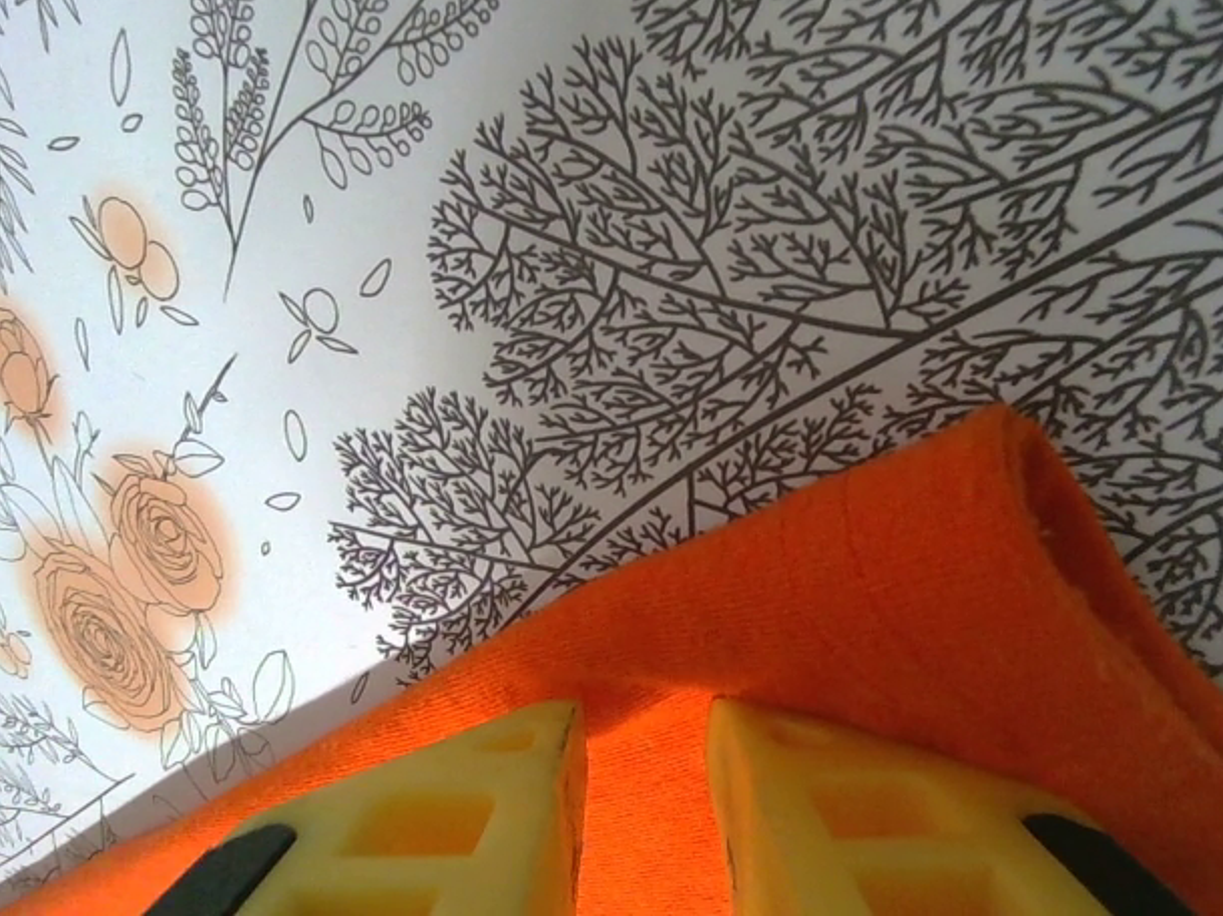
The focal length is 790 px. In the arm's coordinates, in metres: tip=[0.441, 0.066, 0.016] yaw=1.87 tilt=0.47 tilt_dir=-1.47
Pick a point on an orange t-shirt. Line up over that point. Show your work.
Orange t-shirt: pixel (902, 595)
Spot straight below the gripper: (660, 725)
Offset right in the picture ~ 0.026 m
Offset up in the picture ~ 0.027 m
Picture right, in the arm's axes = (cos(yaw), sin(yaw)) = (cos(1.87), sin(1.87)) = (-0.295, 0.956)
Picture up, in the arm's axes = (-sin(yaw), cos(yaw)) = (-0.956, -0.295)
Move = offset right * picture right + offset up * picture up = 0.026 * (-0.295, 0.956) + 0.027 * (-0.956, -0.295) = (-0.033, 0.017) m
New position = tip + move = (0.441, 0.066) + (-0.033, 0.017) = (0.408, 0.083) m
Distance to move = sqrt((-0.033)**2 + 0.017**2) = 0.037 m
Already lined up (within 0.02 m)? 0.037 >= 0.02, so no
